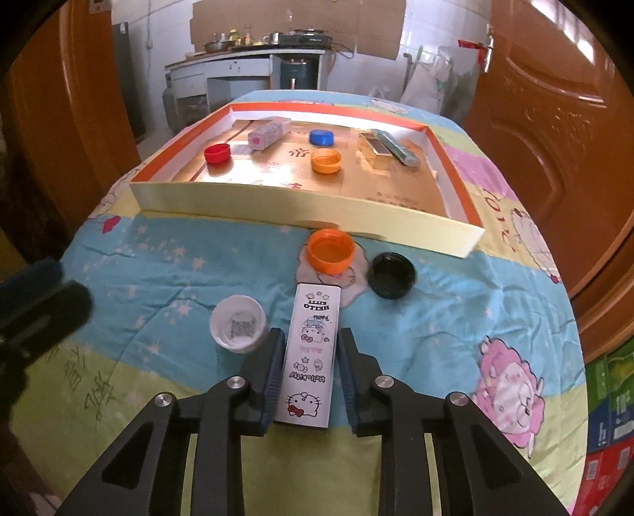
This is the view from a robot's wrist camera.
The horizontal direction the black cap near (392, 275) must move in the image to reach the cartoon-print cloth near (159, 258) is left.
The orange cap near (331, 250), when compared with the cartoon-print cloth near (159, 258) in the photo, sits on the right.
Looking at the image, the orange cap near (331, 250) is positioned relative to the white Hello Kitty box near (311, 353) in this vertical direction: up.
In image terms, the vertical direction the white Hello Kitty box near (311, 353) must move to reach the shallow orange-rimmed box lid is up.
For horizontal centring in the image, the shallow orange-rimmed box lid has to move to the left.
